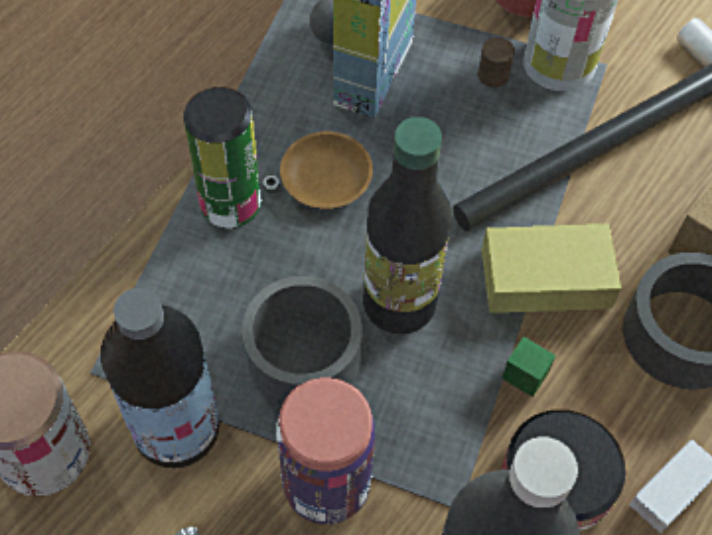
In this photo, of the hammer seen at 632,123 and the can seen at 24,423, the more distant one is the hammer.
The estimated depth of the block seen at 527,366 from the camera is 34.3 in.
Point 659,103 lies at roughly 39.5 in from the camera.
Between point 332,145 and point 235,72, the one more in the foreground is point 332,145.
